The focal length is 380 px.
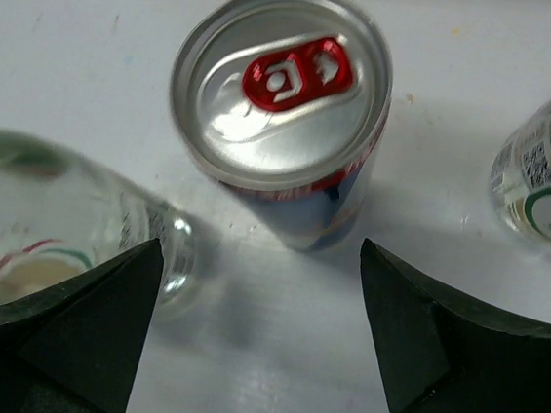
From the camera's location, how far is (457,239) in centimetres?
19.8

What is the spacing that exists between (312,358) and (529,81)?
0.624 feet

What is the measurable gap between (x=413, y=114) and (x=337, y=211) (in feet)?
0.391

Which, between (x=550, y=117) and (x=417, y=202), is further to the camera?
(x=417, y=202)

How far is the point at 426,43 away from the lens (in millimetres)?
223

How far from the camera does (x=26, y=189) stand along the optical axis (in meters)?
0.103

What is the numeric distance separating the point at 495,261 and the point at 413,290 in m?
0.126

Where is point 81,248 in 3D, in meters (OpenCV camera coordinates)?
(-0.060, 0.013, 0.117)

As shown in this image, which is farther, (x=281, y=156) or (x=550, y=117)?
(x=550, y=117)

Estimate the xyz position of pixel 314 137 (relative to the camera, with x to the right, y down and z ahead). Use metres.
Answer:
(0.009, -0.015, 0.084)

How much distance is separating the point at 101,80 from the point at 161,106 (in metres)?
0.051

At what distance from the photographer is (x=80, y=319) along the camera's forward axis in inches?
3.47

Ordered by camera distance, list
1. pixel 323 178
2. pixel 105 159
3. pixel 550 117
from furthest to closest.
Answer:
1. pixel 105 159
2. pixel 550 117
3. pixel 323 178

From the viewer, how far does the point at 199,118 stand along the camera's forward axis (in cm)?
9.1

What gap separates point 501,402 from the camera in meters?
0.058

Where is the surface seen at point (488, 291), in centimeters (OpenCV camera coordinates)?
(10.6, 4.2, 19.0)

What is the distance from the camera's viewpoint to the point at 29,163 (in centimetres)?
10.5

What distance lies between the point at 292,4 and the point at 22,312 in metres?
0.091

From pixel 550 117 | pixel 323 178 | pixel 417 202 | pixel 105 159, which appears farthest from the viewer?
pixel 105 159

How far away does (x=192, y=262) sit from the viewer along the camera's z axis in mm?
207

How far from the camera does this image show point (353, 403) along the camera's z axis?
7.46 inches

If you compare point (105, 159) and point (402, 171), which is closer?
point (402, 171)

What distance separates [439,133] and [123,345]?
0.186 m
